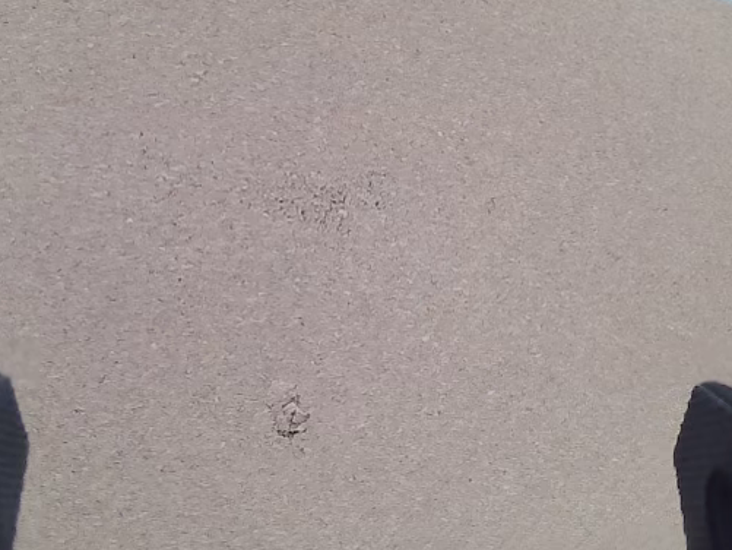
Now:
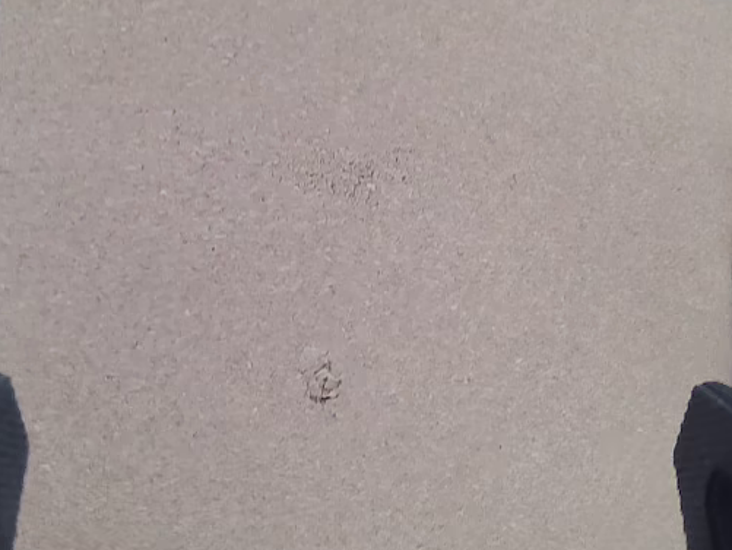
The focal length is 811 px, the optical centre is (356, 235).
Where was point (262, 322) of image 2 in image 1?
[229, 355]
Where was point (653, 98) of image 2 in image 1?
[642, 115]
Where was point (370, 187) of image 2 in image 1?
[342, 214]
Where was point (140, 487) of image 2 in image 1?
[108, 520]
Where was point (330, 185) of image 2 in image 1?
[301, 211]
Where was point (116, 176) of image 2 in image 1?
[79, 203]
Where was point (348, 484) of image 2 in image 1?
[316, 516]
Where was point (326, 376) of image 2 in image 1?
[294, 410]
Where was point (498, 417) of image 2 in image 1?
[470, 447]
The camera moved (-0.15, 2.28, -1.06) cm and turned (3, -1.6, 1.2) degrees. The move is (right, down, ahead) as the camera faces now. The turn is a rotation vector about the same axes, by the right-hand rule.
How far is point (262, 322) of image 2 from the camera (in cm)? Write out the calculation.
In image 1: (229, 355)
Lens distortion: small
Without the rotation = (229, 355) rotated by (-3, 1.6, -1.2) degrees = (254, 401)
Shift in y = 401 - 322 = 79 px
Pixels from centre = 401 - 235 = 166 px
Depth = (focal length * move down - pixels from centre * move ahead) / shift = (811 * 2.28 - 166 * (-1.06)) / 79 = (1849.08 - (-175.96)) / 79 = 2025.04 / 79 = 25.6 cm
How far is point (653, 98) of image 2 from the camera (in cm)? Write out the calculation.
In image 1: (642, 115)
Lens distortion: too large to triangulate
Estimated depth: about 32.4 cm
